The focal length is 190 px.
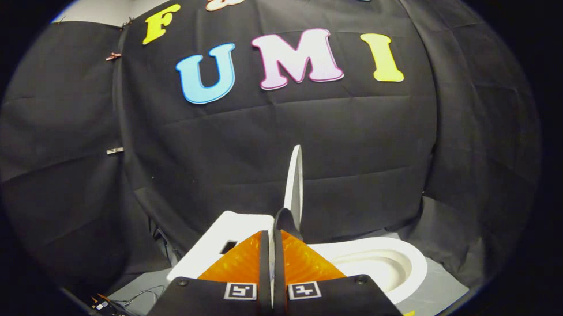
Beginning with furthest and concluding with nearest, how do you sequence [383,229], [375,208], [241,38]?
[383,229] → [375,208] → [241,38]

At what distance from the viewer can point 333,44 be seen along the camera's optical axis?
0.67m

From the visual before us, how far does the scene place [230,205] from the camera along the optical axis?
0.87m

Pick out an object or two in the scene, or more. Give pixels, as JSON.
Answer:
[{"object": "open bowl", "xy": [388, 266]}]

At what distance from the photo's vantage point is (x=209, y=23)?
67.3 cm

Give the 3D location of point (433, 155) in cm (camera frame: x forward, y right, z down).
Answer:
(78.5, 83.2, -1.6)

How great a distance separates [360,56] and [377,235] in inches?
45.59

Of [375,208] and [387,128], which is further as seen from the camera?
[375,208]

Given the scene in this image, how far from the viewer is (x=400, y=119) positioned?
71.9 centimetres

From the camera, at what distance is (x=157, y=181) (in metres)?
0.87

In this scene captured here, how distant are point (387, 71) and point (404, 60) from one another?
0.504ft

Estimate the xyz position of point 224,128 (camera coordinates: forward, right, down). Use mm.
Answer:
(771, -241, -147)

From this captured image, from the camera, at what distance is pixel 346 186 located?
0.81 m

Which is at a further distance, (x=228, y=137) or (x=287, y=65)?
(x=228, y=137)

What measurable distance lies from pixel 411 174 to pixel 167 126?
1.25 m

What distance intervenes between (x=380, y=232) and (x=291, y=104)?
40.72 inches

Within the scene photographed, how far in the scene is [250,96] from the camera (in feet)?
2.39

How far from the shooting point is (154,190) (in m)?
0.88
